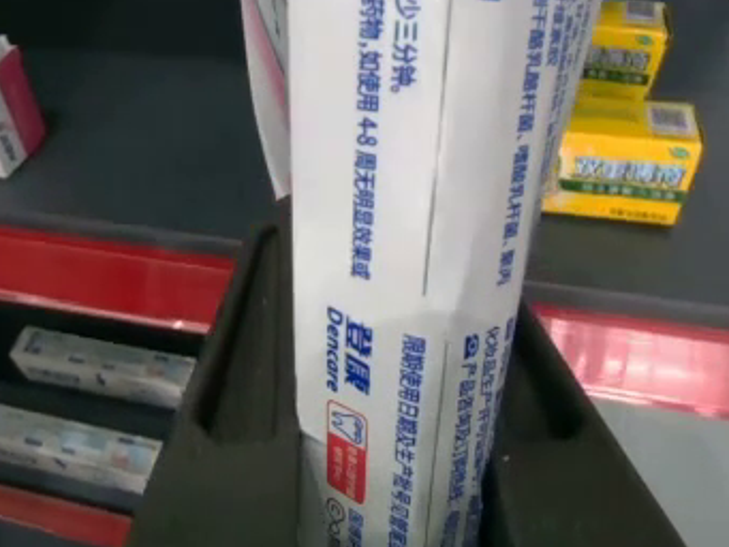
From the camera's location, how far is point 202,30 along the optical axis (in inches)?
18.53

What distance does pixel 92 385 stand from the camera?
29.91 inches

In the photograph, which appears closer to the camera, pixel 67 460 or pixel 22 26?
pixel 22 26

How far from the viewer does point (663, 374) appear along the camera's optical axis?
31.3cm

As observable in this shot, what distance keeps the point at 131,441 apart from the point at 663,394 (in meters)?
0.522

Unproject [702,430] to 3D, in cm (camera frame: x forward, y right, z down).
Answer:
(133.3, 61.3, 28.6)

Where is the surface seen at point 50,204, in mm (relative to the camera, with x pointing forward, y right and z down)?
(354, -165, -36)

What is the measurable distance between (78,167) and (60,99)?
0.245 feet

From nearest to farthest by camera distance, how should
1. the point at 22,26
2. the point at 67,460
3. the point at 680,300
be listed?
1. the point at 680,300
2. the point at 22,26
3. the point at 67,460

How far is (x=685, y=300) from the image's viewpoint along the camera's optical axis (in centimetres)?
30.5

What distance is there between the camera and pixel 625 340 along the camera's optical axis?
310 millimetres

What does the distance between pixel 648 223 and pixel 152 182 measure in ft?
0.815

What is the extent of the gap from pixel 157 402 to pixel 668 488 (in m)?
0.943

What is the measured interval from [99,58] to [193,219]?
0.182 m

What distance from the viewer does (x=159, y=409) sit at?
2.444 ft

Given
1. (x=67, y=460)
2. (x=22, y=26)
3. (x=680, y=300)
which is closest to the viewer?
(x=680, y=300)

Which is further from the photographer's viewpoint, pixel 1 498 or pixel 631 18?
pixel 1 498

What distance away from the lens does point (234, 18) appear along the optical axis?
482mm

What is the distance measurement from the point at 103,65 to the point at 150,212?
0.511ft

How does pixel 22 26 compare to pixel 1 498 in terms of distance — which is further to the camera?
pixel 1 498

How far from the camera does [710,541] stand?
3.995ft

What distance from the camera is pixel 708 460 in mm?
1303

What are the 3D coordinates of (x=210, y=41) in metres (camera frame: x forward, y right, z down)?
(0.462, -0.105, -0.157)
